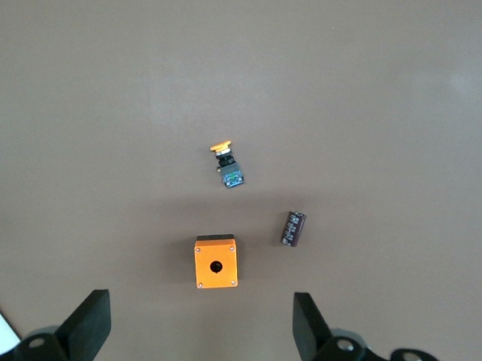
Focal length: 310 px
Camera-to-orange box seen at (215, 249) range? In cm, please. No need to be exact. Just the number. Answer: 54
